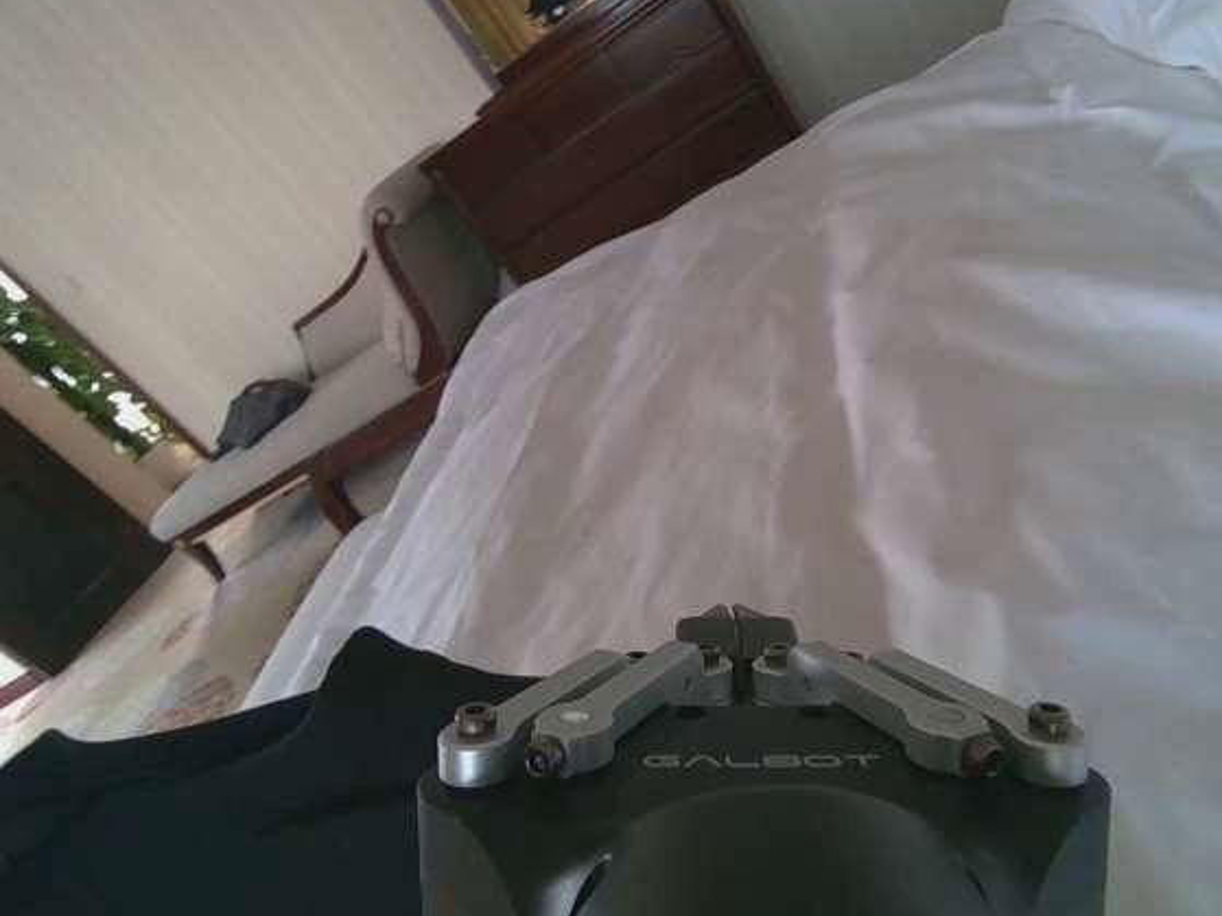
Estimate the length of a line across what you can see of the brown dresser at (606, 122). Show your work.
True size ≈ 111.2 cm
Opposite edges: (461, 208), (748, 40)
Size in pixels = √((748 - 461)² + (208 - 40)²) = 333 px
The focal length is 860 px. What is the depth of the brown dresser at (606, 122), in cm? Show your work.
Distance from the camera = focal length × true size / size in pixels = 860 × 111.2 / 333 = 287.2 cm
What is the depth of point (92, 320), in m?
3.884
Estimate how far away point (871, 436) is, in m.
0.603
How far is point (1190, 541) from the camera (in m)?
0.404
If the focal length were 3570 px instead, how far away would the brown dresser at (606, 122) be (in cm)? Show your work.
Distance from the camera = focal length × true size / size in pixels = 3570 × 111.2 / 333 = 1192.1 cm
